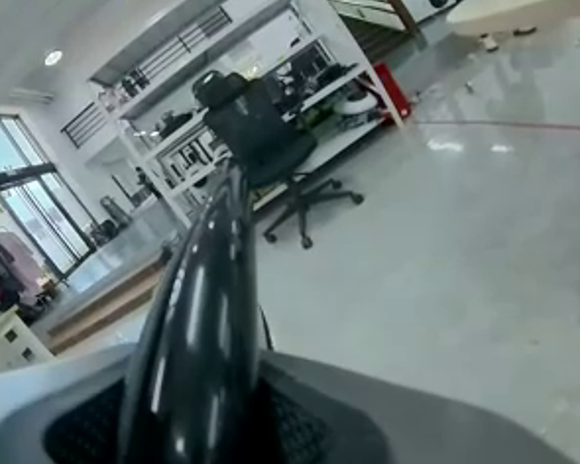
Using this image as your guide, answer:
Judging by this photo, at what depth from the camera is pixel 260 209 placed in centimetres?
265.1

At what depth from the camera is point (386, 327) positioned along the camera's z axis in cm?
101.6

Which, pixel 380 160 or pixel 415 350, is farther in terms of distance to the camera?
pixel 380 160

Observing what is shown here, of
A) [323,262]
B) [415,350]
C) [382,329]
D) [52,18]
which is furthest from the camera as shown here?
[52,18]

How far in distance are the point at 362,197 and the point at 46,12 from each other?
10.589 ft

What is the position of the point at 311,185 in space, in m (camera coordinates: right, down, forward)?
(0.184, -0.377, 2.475)

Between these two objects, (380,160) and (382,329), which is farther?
(380,160)

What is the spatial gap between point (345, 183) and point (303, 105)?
2.245 ft

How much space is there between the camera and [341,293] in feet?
4.192

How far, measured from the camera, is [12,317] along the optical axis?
1.036 metres

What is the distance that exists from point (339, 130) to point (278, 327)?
1.952m

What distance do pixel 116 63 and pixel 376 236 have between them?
2340 millimetres

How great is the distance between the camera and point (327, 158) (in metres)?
2.385

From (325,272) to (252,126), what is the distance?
1.116 metres

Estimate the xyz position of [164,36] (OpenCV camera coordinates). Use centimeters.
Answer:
(-102.4, -173.8, 210.2)

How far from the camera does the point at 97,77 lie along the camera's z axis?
188.1cm

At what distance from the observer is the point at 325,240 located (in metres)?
1.694

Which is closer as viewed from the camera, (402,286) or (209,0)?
(402,286)

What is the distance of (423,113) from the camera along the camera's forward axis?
2.351 metres

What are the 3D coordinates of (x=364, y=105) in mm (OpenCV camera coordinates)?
(638, -1000, 2324)

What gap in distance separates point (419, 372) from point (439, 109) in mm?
2101

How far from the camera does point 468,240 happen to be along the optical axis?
110.8 cm

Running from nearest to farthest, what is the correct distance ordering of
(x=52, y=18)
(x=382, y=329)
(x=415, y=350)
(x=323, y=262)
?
(x=415, y=350) < (x=382, y=329) < (x=323, y=262) < (x=52, y=18)
